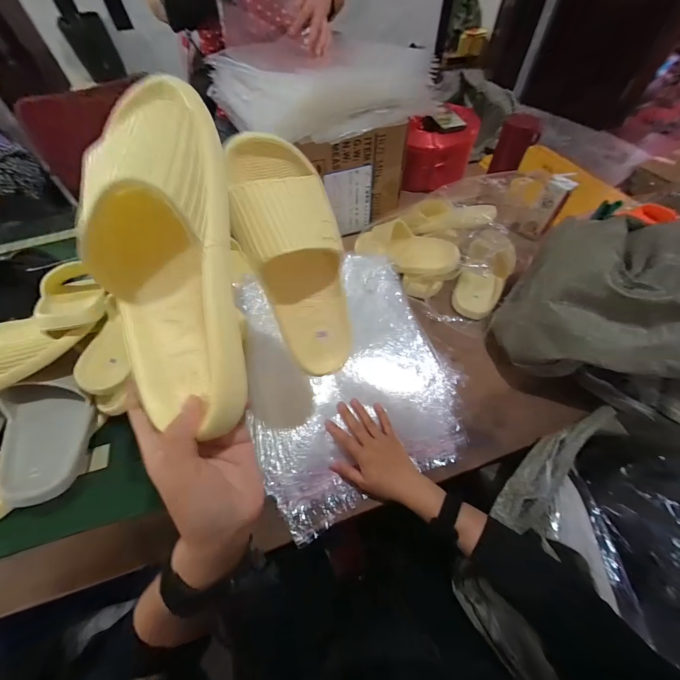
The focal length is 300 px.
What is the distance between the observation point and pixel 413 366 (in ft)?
1.686

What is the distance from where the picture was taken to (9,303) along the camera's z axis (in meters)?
0.565

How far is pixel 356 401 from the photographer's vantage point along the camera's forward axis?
0.494 meters

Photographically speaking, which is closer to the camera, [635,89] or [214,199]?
[214,199]

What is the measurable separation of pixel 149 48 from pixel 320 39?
171.0 centimetres

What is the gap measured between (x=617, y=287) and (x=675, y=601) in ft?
1.243

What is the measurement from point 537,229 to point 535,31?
2243 millimetres

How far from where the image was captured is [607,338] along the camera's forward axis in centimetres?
43.2

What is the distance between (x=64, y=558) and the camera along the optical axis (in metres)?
0.476

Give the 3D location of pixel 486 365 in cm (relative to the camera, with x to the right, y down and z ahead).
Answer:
(26.5, 4.6, 54.0)

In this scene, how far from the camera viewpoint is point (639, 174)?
1.064m

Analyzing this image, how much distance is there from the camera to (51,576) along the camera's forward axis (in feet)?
1.515

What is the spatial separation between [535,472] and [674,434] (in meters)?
0.201

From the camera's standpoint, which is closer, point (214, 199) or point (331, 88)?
point (214, 199)

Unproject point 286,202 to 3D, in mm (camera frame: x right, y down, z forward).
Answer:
(-49, -125, 271)

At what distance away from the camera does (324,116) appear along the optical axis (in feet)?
1.679

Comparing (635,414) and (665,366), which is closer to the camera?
(665,366)

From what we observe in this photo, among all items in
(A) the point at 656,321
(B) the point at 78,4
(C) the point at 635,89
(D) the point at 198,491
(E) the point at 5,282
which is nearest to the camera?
(D) the point at 198,491

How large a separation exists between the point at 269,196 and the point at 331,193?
16.33 inches

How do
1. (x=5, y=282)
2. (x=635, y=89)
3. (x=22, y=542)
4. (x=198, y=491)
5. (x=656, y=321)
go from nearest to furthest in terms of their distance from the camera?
(x=198, y=491), (x=656, y=321), (x=22, y=542), (x=5, y=282), (x=635, y=89)

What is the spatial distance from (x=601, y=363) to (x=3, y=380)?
2.841 ft

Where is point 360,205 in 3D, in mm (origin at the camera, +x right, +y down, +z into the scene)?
(47, -313, 691)

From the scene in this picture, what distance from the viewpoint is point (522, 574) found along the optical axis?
0.362m
